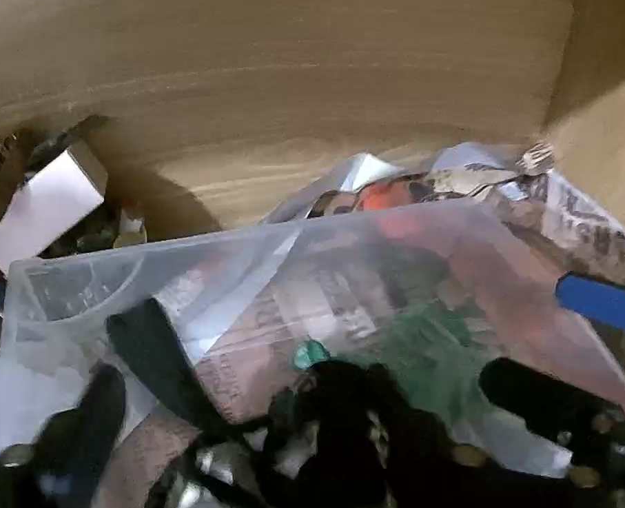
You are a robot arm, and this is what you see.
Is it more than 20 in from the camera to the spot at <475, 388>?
no

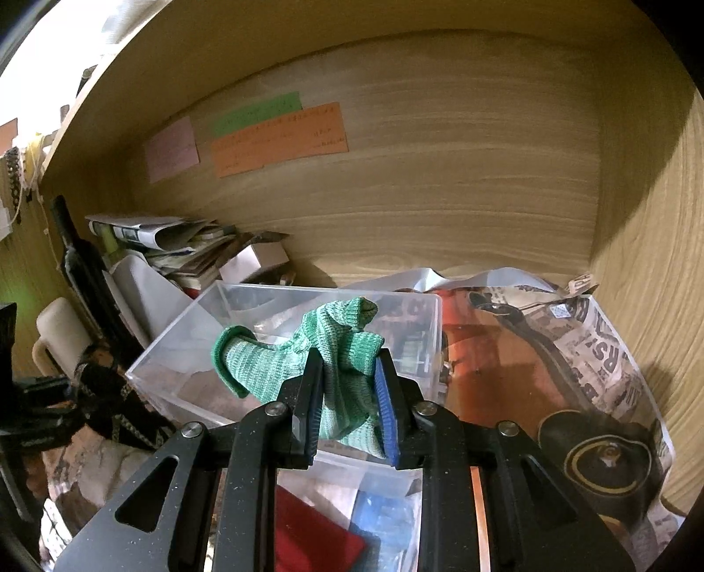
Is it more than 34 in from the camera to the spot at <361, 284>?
no

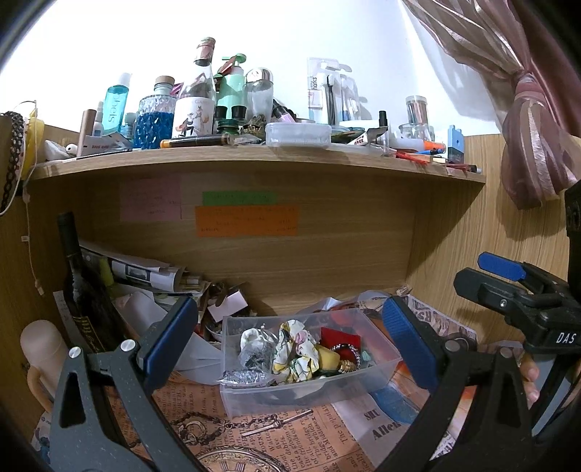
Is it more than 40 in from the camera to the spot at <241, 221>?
no

